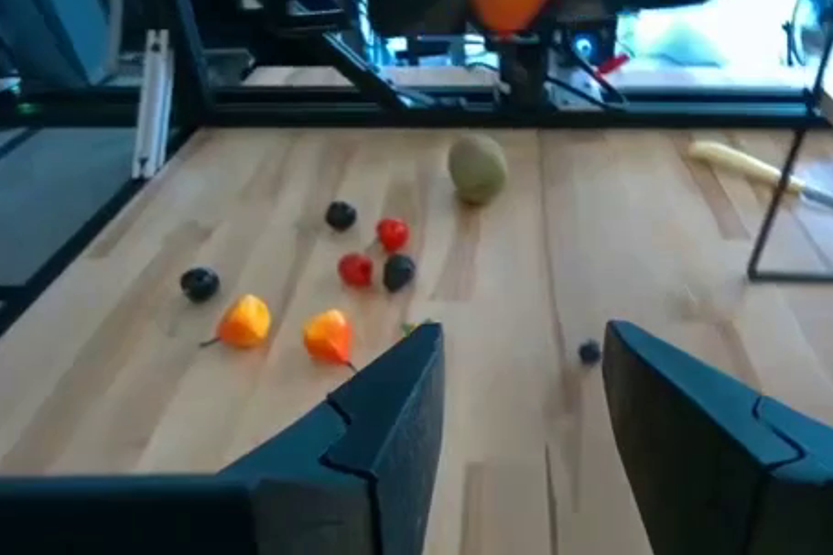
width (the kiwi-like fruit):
0.049 m
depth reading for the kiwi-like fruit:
0.507 m
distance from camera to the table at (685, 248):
0.469 m
